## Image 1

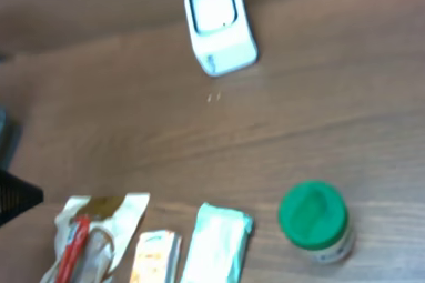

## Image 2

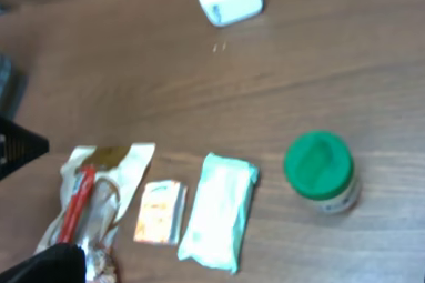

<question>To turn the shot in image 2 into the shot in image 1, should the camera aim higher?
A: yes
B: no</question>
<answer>A</answer>
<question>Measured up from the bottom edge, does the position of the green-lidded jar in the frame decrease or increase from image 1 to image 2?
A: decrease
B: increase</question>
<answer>B</answer>
